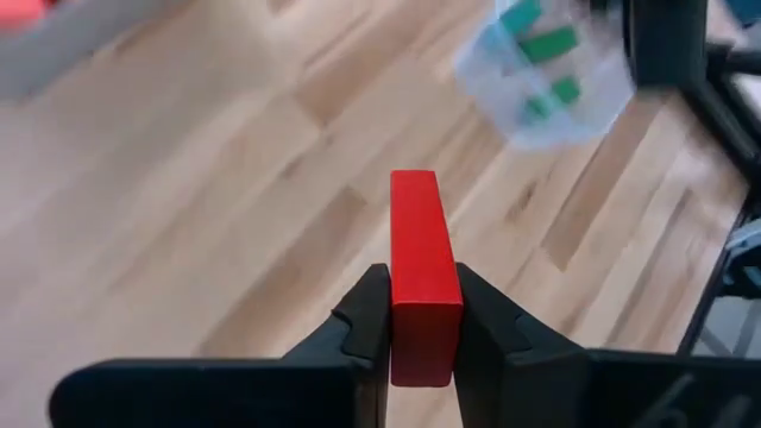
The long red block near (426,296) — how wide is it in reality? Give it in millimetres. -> 15 millimetres
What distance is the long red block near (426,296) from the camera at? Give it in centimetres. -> 8.1 centimetres
